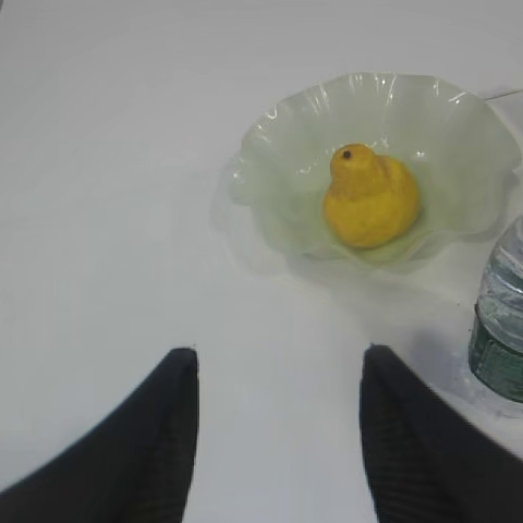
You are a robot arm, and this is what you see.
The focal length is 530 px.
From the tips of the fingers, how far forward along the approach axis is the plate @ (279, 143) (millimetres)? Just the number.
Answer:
378
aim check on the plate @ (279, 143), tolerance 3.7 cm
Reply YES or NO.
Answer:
YES
